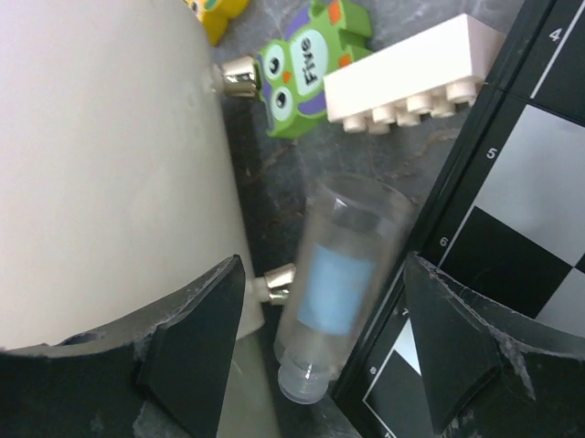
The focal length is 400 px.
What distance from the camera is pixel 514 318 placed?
0.270ft

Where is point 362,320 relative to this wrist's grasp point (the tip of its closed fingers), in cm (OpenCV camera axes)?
(1.9, 2.8, 2.3)

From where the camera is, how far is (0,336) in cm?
11.5

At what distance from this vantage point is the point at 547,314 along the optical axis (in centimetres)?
11.4

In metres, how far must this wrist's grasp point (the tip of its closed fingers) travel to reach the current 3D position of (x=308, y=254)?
0.024

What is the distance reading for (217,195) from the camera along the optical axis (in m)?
0.195

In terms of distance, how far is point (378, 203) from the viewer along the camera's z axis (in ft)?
0.507

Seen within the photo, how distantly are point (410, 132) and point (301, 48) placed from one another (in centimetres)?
6.9

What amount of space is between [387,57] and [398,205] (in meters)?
0.056

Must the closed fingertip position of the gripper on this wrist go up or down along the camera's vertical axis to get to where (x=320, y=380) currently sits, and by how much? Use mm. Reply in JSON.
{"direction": "down", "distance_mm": 57}

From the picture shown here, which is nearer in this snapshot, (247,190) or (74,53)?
(74,53)

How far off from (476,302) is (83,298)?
4.63 inches

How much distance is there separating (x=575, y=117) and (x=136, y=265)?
0.149 meters

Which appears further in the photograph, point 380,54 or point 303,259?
point 303,259

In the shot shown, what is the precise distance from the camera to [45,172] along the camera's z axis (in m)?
0.132

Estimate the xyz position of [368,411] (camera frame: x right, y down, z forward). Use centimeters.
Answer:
(3.5, 8.8, 17.6)

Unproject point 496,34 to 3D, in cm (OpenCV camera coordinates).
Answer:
(7.0, -6.3, 12.8)

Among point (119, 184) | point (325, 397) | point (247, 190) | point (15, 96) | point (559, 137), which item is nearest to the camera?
point (559, 137)

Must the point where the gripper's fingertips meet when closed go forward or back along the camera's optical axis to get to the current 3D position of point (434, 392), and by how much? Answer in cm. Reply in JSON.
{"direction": "back", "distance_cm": 4.2}

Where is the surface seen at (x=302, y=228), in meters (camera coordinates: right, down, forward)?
(0.006, 0.006, 0.232)

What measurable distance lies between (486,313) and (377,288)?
0.080 m

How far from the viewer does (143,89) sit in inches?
6.55

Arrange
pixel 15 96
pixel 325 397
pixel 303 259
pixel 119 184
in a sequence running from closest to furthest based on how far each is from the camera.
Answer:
pixel 15 96 < pixel 119 184 < pixel 303 259 < pixel 325 397

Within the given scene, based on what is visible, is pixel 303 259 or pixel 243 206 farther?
pixel 243 206

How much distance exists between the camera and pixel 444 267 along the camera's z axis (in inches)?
5.58

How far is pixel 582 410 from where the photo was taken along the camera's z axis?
4.8cm

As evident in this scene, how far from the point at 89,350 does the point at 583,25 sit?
13.9 cm
